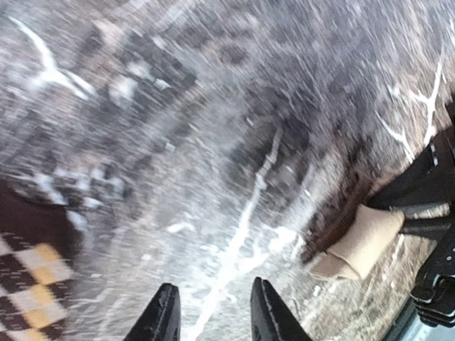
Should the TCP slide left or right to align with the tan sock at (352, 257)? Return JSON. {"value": "right"}
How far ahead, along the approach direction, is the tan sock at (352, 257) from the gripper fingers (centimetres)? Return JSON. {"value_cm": 5.0}
